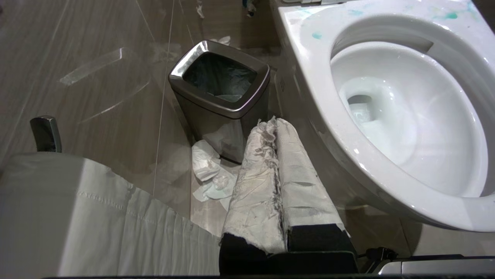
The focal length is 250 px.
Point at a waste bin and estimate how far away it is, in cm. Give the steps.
Position in the image: (219, 78)
Opposite edges: (194, 136), (243, 52)
Span in pixels = sqrt((243 - 194)^2 + (136 - 52)^2) = 97 px
Real span ≈ 29.5 cm
Depth = focal length * real span / span in pixels = 250 * 29.5 / 97 = 76.0 cm
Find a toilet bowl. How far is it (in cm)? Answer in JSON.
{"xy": [385, 76], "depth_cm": 59.9}
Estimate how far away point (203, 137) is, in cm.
77.5
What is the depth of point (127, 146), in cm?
40.1
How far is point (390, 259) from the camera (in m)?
0.489
